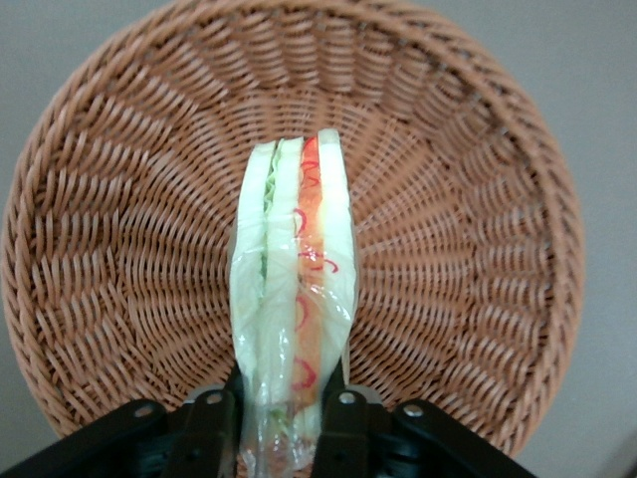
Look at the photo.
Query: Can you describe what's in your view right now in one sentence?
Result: A black gripper is holding a plastic-wrapped sandwich with white bread and green and orange-red fillings over a round, brown wicker basket on a plain grey surface.
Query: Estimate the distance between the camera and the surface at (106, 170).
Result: About 8.4 inches.
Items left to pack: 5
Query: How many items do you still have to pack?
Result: I still have 5 items left to pack.
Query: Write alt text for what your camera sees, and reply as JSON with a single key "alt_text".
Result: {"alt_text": "A sandwich in clear wrapping held between black gripper jaws above a round woven basket on a grey surface"}
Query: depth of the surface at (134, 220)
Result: About 9.0 inches.
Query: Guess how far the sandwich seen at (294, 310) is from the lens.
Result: About 5.3 inches.
